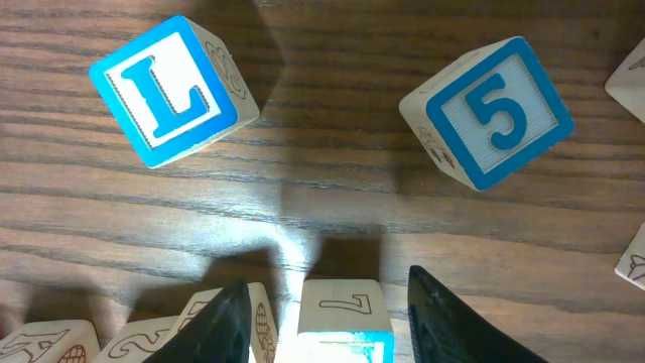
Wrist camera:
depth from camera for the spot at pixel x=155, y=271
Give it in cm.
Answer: about 12.8 centimeters
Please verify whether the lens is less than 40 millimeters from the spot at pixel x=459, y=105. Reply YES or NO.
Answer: NO
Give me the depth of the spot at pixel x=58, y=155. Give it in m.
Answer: about 0.118 meters
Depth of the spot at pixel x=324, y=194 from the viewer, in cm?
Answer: about 12.0 centimeters
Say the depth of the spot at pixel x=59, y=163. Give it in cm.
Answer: about 11.9 centimeters
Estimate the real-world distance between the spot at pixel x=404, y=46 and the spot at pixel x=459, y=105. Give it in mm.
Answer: about 37 millimeters
